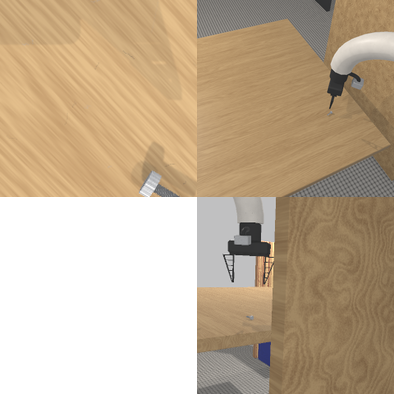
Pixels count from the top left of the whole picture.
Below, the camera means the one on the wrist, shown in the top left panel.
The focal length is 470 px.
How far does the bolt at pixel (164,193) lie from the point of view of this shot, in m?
roughly 0.210 m
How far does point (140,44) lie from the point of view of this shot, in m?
roughly 0.213 m
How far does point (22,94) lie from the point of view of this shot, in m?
roughly 0.225 m
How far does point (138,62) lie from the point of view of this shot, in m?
roughly 0.214 m
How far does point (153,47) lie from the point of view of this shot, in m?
roughly 0.212 m
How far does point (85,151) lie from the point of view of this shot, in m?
roughly 0.222 m
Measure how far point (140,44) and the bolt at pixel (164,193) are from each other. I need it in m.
roughly 0.068 m
